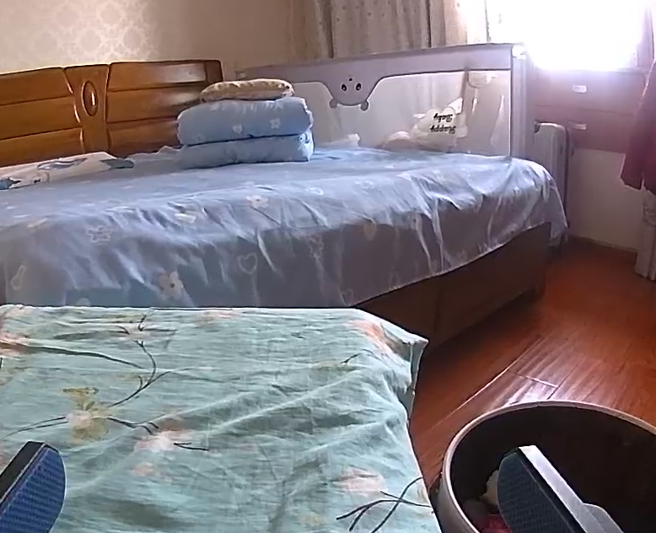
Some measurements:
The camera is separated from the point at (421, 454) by 104 cm.
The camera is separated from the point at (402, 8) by 285 cm.
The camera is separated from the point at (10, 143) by 219 cm.
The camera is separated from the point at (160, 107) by 280 cm.
